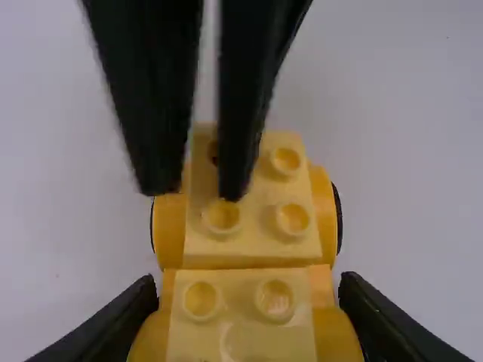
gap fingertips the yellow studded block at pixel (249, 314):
0.033 meters
